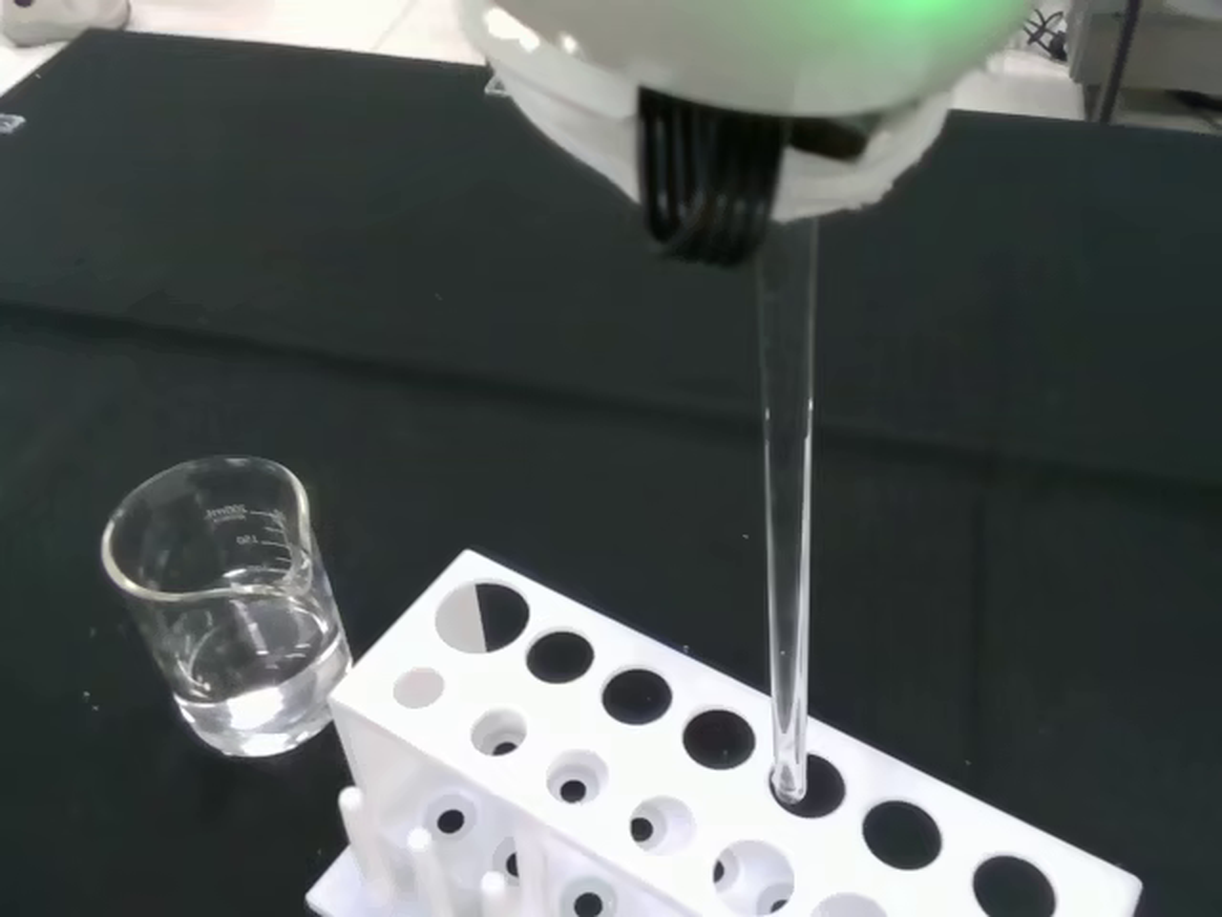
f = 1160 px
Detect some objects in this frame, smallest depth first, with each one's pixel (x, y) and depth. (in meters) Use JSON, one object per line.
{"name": "white test tube rack", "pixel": [512, 747], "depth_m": 0.362}
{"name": "glass beaker", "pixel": [216, 562], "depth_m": 0.453}

